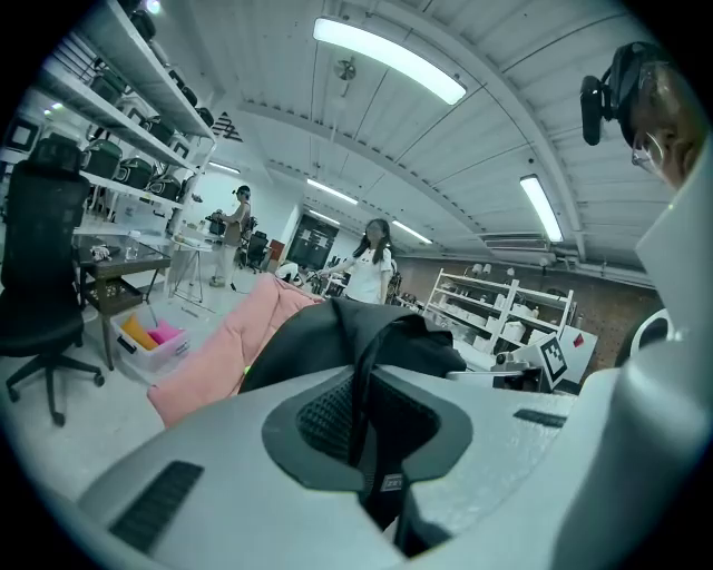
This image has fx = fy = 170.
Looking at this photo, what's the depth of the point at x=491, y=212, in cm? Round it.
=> 239 cm
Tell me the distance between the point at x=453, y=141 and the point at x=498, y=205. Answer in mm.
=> 1375 mm
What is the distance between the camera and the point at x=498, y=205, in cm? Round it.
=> 214 cm
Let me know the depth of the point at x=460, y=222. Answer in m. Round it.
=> 2.89 m
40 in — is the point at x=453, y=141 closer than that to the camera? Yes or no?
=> no
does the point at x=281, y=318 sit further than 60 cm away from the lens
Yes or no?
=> yes
